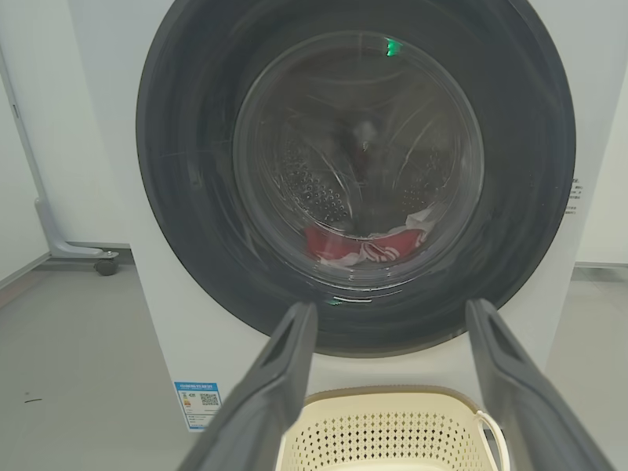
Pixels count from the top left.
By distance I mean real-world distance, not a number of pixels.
Query: How long would a straight line from the spot at pixel [495, 243] to the spot at pixel [194, 400] be? Roughly is fine. Spell it out.
Result: Forty-eight centimetres.
Query: Estimate the camera's range to the spot at pixel [57, 170]. Roughly is fine. Spell it out.
Result: One hundred four centimetres.
Query: hey which is further back, the spot at pixel [430, 330] or the spot at pixel [530, 115]
Result: The spot at pixel [430, 330].
Query: What is the distance between the camera and the spot at pixel [194, 400]? Roughly is fine. Spell it out.
Result: Fifty-nine centimetres.
Query: How far does the spot at pixel [64, 442] lie from the point of view of this shot? Roughly is fine. Spell it out.
Result: Fifty-six centimetres.
